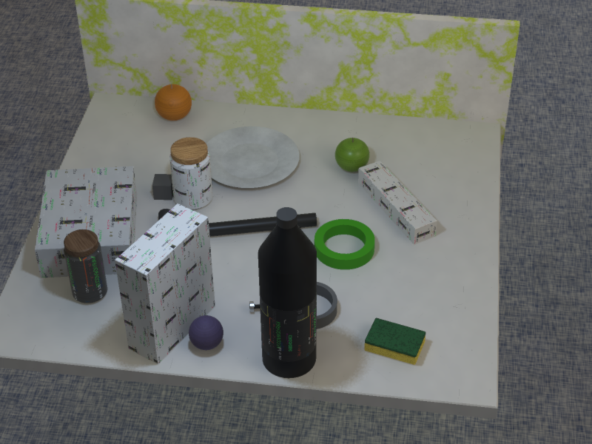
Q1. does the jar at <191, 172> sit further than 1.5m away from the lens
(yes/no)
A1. yes

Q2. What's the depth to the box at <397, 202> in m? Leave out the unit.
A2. 2.1

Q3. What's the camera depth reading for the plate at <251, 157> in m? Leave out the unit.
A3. 2.2

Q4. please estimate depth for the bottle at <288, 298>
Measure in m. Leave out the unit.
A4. 1.7

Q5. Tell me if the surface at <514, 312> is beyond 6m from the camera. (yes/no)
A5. no

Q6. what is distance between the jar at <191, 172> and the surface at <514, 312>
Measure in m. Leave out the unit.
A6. 1.2

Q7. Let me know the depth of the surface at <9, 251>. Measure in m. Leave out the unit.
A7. 3.1

